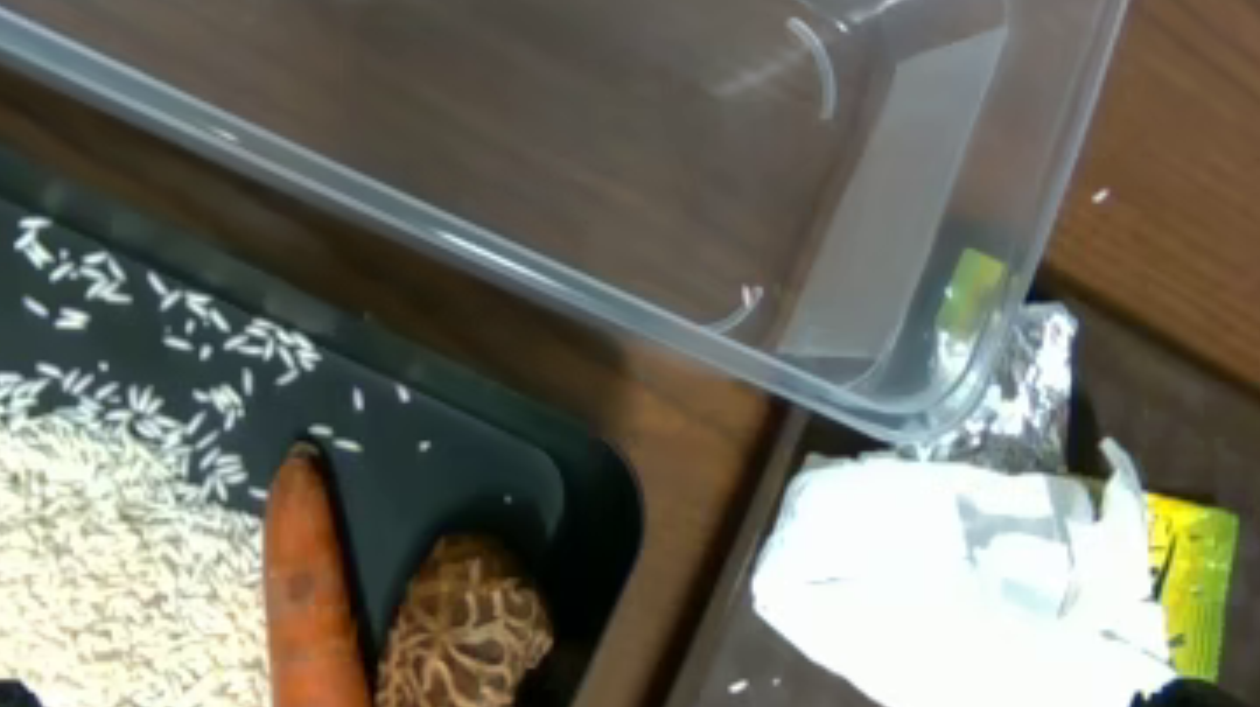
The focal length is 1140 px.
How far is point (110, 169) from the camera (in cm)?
28.3
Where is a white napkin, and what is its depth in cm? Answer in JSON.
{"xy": [950, 582], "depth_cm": 30.9}
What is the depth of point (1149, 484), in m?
0.362
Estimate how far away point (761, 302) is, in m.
0.328
